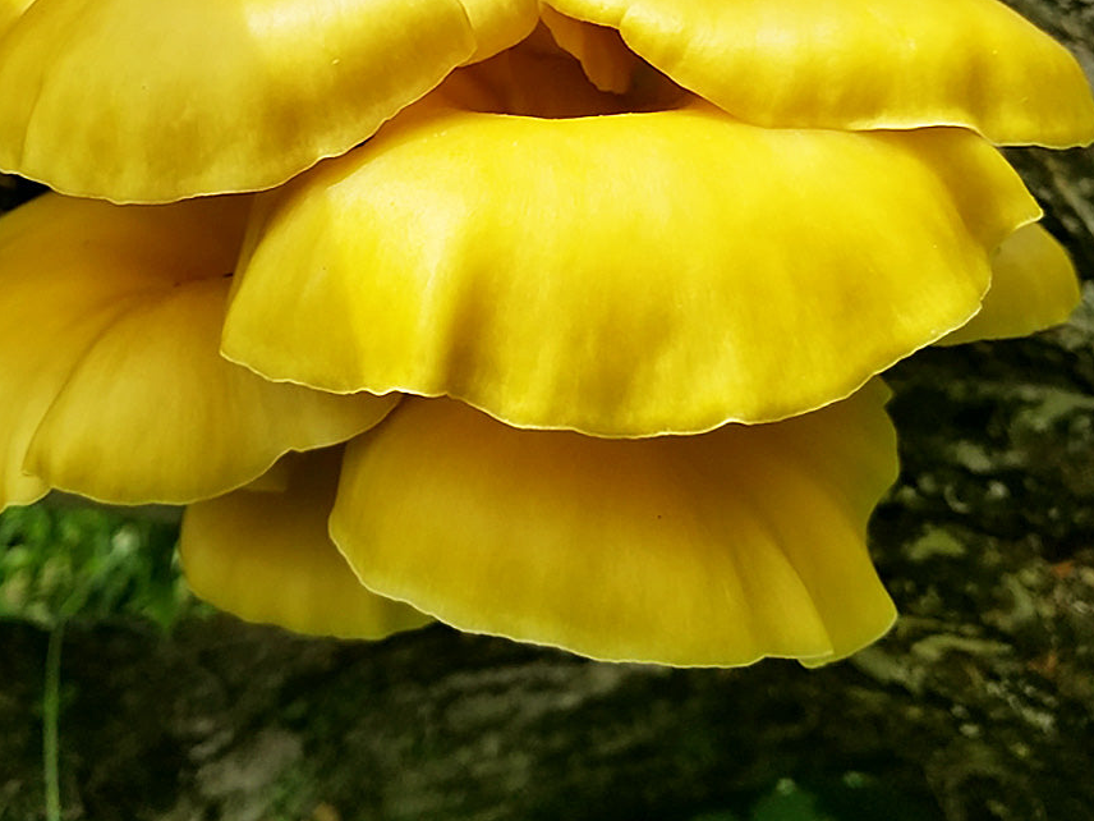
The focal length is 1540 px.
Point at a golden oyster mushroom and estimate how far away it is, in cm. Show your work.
Location: (619, 265)
Edge pixels: (235, 284), (1034, 214)
Span in the image = sqrt((1034 - 235)**2 + (284 - 214)**2) = 802 px
True span ~ 8.2 cm
Depth = focal length * true span / span in the image = 1540 * 8.2 / 802 = 15.7 cm
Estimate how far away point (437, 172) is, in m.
0.163
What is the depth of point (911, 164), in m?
0.167
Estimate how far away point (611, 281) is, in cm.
15.5
